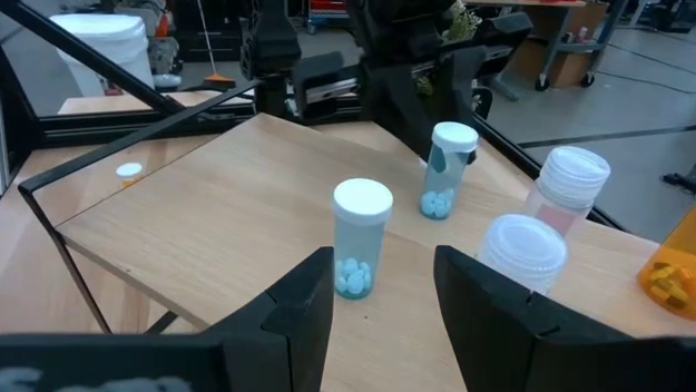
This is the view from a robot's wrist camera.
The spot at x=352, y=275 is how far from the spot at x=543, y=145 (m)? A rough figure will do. 2.59 meters
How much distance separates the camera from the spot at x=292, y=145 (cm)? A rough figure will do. 30 centimeters
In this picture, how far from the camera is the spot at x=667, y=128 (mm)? 2716 millimeters
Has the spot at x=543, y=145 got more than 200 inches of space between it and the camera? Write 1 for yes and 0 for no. 0
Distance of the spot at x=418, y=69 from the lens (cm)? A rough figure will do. 27 centimeters
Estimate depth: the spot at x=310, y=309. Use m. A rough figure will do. 0.07 meters
